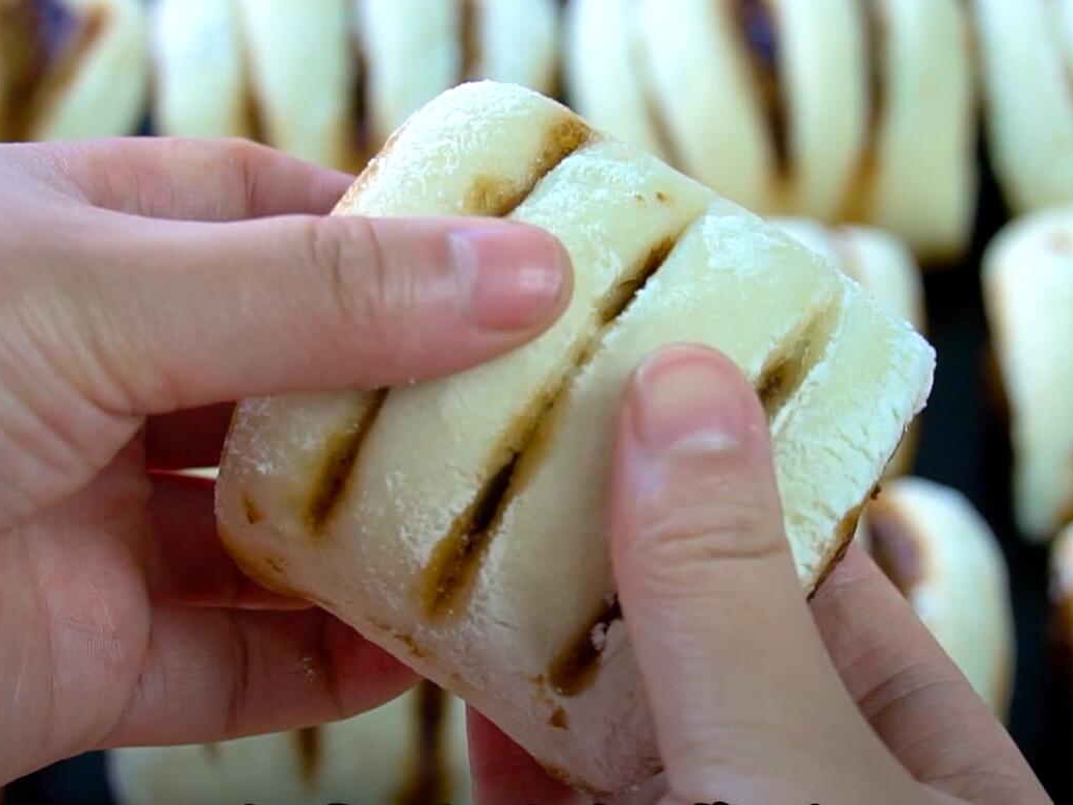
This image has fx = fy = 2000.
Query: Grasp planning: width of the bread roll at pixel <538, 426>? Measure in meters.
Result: 0.077 m
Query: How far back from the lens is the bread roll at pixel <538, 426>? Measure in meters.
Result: 0.250 m
